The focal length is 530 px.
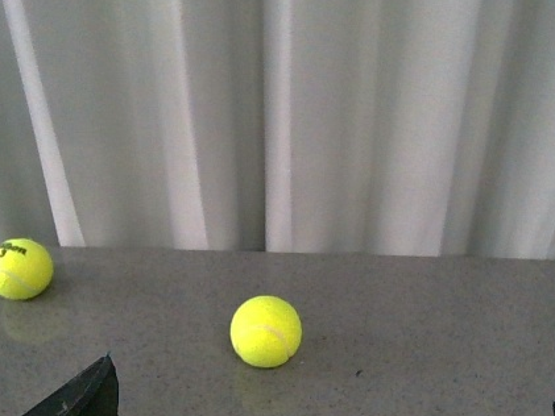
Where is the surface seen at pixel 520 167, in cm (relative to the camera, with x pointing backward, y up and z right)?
(-65.5, 5.0, 30.2)

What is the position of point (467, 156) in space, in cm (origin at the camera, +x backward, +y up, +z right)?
(-65.3, 6.4, 23.5)

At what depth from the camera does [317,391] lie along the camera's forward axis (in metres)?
0.461

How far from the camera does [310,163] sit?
0.647m

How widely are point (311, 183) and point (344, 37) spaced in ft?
0.569

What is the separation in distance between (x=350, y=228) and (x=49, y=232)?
0.420m

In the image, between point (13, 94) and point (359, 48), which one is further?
point (13, 94)

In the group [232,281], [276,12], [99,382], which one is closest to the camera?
[99,382]

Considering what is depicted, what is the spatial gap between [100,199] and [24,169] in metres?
0.111

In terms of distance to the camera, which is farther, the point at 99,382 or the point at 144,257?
the point at 144,257

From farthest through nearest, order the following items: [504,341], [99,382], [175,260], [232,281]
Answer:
1. [175,260]
2. [232,281]
3. [504,341]
4. [99,382]

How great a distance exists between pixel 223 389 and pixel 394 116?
0.369m

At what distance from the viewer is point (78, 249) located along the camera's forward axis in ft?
2.340

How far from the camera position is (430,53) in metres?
0.584

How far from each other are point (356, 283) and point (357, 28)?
0.293m

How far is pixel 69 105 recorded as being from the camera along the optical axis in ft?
2.033

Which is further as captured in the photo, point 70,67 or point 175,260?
point 175,260

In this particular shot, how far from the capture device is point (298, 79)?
592 millimetres

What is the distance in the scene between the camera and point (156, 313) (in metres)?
0.574

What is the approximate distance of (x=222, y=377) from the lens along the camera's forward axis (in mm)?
478

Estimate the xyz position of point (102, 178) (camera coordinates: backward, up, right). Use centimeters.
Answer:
(-67.8, 3.7, -22.3)

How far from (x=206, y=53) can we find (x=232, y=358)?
329 millimetres

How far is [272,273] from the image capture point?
2.153ft
